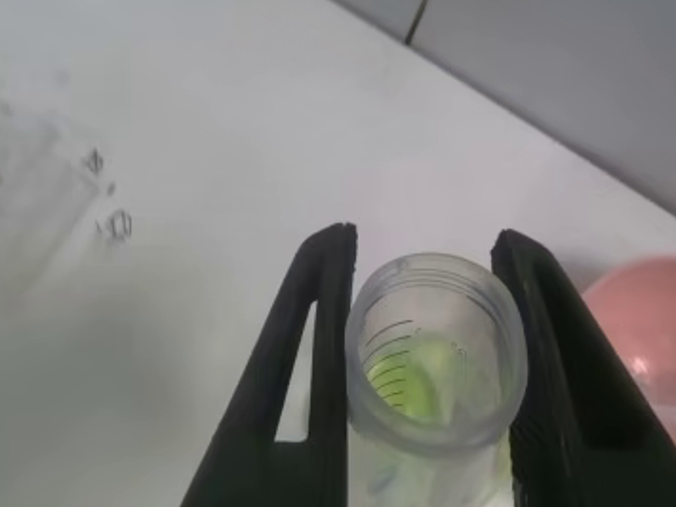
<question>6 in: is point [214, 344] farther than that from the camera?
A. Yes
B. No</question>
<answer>A.</answer>
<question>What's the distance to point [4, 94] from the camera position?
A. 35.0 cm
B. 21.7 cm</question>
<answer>A.</answer>
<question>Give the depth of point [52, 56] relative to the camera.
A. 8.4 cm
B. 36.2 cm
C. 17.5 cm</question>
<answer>B.</answer>
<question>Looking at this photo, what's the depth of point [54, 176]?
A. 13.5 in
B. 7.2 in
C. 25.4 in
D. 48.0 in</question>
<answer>A.</answer>
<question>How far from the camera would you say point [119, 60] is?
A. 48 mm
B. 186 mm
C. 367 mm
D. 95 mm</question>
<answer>C.</answer>
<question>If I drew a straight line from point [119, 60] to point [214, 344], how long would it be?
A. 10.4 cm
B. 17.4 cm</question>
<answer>B.</answer>
